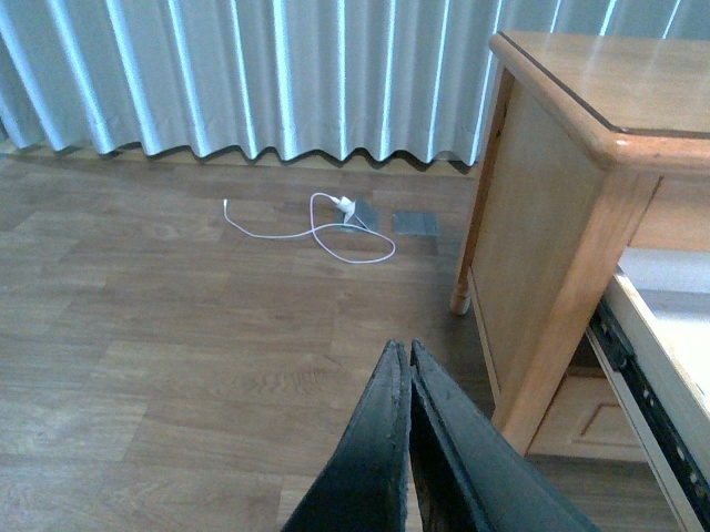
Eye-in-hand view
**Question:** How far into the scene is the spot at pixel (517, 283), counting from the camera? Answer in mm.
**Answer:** 506

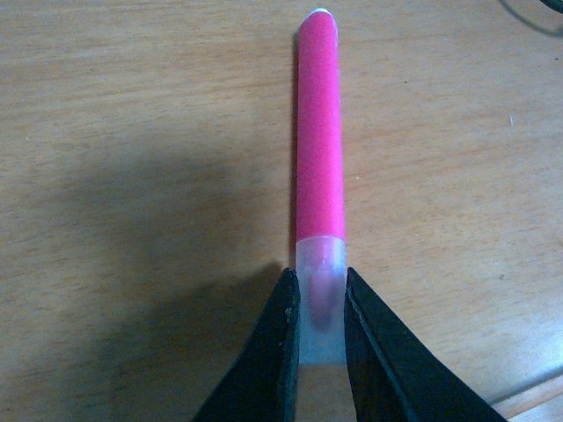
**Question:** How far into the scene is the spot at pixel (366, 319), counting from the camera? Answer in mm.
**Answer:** 77

